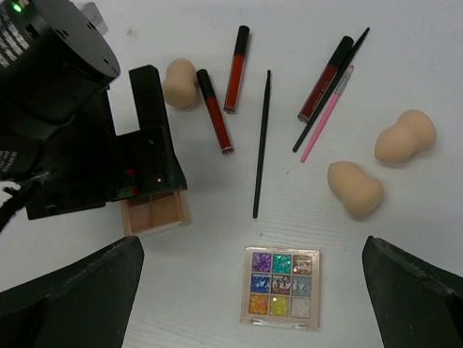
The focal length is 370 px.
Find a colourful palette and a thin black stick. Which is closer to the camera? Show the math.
Colourful palette: at (281, 288), depth ≈ 34.0 cm
Thin black stick: at (268, 80), depth ≈ 40.0 cm
Comparison: 34.0 < 40.0
Closer: colourful palette
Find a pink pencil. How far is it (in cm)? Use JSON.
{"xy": [342, 85], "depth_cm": 38.3}
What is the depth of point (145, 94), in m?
0.290
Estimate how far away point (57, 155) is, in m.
0.237
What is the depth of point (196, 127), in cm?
40.4
